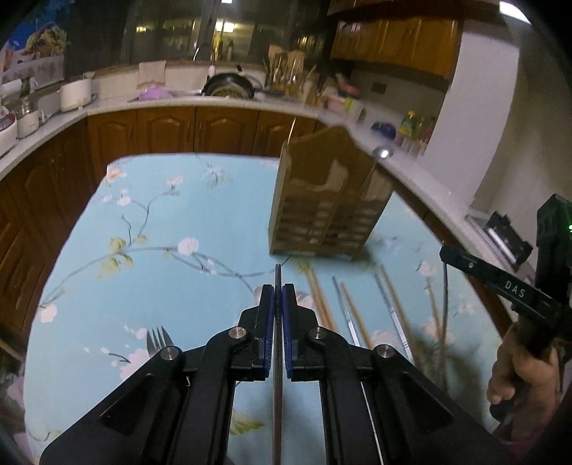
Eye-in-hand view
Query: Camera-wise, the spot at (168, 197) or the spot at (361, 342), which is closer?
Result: spot at (361, 342)
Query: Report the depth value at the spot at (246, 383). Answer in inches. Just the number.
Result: 6.9
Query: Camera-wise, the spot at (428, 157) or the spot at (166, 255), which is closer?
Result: spot at (166, 255)
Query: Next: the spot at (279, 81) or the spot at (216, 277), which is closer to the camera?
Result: spot at (216, 277)
